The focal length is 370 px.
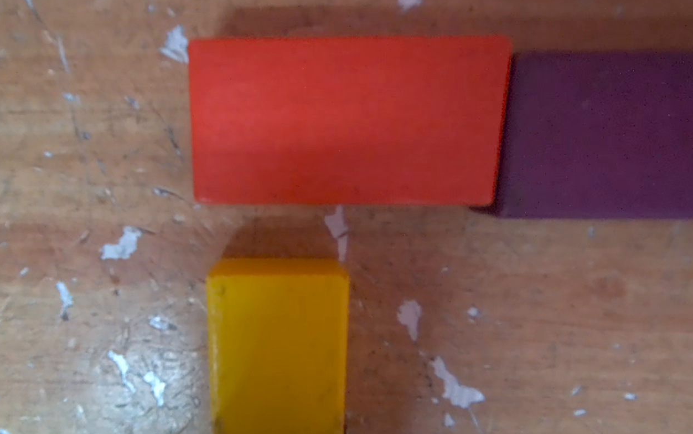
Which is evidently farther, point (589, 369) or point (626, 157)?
point (589, 369)

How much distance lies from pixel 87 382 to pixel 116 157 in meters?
0.056

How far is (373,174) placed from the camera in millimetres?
75

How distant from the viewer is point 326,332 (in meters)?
0.076

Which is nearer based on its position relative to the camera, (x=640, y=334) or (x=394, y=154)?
(x=394, y=154)

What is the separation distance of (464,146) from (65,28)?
0.287 ft

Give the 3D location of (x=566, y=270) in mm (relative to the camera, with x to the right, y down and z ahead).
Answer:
(51, 12, 100)

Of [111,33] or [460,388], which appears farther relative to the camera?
[460,388]

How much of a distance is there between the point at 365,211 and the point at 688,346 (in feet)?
0.283

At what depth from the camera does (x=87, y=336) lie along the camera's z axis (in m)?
0.083

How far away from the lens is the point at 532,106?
78 millimetres

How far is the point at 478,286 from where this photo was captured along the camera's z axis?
0.318ft

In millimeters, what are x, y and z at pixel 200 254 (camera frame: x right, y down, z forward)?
(-36, 8, 85)

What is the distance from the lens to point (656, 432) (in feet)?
0.358

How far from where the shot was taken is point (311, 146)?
0.072 meters

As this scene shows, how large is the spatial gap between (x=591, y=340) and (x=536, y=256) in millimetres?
25

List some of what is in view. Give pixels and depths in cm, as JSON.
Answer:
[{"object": "purple block", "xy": [655, 133], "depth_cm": 8.3}, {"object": "red block", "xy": [348, 119], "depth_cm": 7.3}, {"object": "yellow block", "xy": [279, 362], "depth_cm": 7.4}]

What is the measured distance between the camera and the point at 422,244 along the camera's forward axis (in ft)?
0.306
